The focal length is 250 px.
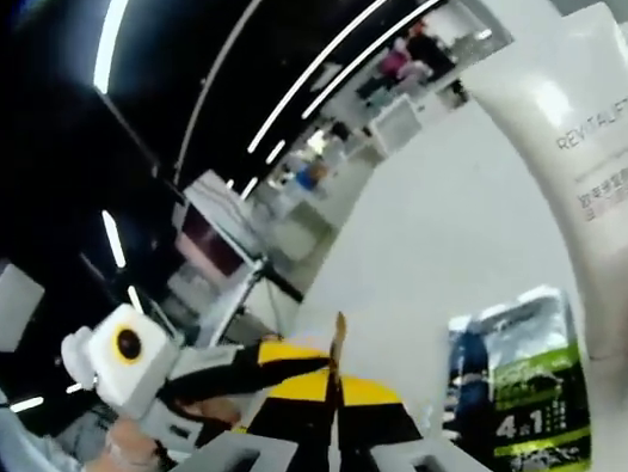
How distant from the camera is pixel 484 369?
14.6cm

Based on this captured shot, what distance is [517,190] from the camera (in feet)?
0.830

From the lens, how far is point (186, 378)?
6.02 inches

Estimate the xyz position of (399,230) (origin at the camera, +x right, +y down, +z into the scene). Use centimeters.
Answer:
(16.3, -1.3, 46.8)

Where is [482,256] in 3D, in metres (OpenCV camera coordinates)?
(0.190, 0.020, 0.240)

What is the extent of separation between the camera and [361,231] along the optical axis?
637mm

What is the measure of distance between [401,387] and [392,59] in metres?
3.993

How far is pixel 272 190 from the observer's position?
4.381 m

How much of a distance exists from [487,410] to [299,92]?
4535 mm

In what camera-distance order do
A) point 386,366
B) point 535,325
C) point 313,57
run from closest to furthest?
point 535,325 → point 386,366 → point 313,57

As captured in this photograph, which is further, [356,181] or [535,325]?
[356,181]

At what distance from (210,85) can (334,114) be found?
2048 mm

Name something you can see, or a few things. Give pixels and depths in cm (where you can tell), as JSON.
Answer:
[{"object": "blue-green sachet", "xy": [523, 388], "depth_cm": 10.5}, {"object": "white tube", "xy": [605, 139]}]

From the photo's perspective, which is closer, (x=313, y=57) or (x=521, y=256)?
(x=521, y=256)

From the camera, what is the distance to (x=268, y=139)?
4374 millimetres

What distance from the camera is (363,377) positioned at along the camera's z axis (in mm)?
259

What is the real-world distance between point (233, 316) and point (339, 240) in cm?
35.7

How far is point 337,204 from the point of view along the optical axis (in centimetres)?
302.2
